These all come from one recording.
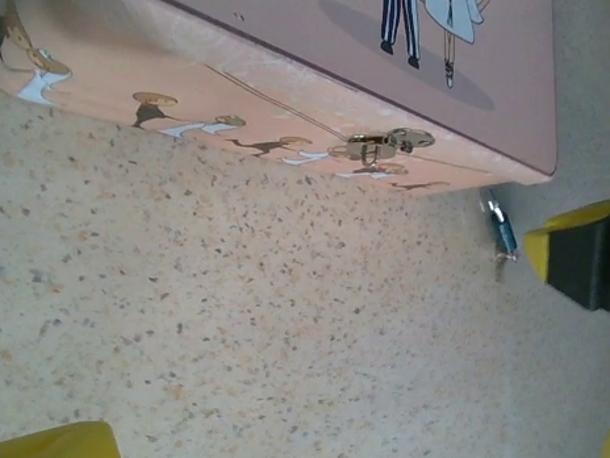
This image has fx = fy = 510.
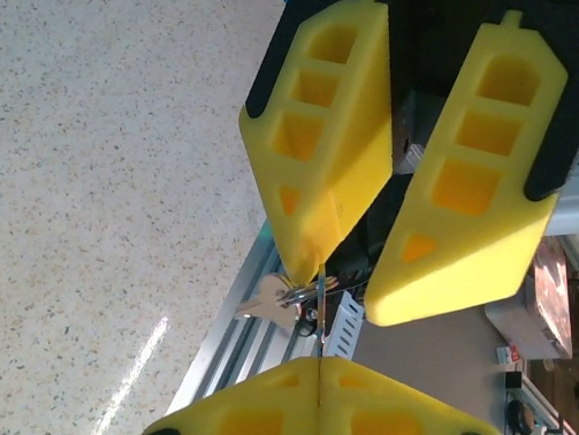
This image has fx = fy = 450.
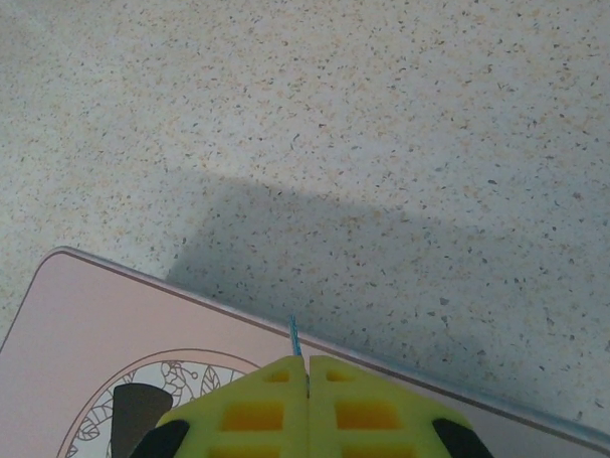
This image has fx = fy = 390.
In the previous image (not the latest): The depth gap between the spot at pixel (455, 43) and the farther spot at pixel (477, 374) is 22.8 inches.
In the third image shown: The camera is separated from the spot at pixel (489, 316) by 7.6 inches.
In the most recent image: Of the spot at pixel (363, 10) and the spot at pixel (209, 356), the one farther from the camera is the spot at pixel (363, 10).
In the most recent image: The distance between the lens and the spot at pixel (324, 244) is 9.2 inches.
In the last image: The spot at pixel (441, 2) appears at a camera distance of 10.1 inches.
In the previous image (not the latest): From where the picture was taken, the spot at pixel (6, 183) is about 12.3 inches away.
